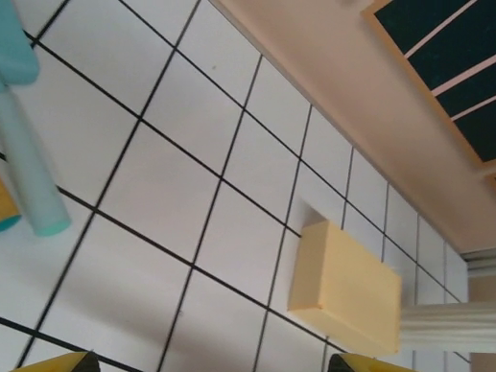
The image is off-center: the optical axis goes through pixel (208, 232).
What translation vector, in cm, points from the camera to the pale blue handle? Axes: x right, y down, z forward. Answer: (-10.7, -1.4, 24.8)
